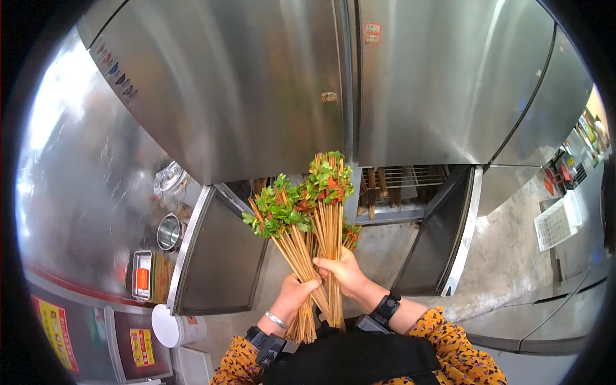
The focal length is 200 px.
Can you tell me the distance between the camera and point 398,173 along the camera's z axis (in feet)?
3.652

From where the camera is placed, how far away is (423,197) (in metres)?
1.235

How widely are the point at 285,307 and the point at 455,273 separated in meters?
0.493

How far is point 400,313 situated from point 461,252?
357mm

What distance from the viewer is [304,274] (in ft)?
1.299

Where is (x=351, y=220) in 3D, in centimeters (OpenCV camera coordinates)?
(19.7, 9.7, 112.6)

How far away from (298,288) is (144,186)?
189.4 centimetres

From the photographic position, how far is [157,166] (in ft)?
4.674

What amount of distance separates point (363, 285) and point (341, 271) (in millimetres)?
52

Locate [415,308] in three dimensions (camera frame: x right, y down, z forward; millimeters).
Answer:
(185, 197, 301)

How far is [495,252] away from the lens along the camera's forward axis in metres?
1.136

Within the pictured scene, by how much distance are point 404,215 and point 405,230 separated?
20.5 cm

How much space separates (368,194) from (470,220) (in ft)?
2.565

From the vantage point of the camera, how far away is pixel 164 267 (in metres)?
1.190

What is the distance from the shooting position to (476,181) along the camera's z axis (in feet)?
1.899

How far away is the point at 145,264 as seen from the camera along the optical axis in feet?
3.467

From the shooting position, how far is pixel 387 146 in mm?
1002

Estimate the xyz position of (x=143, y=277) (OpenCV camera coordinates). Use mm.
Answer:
(-1334, 565, 990)
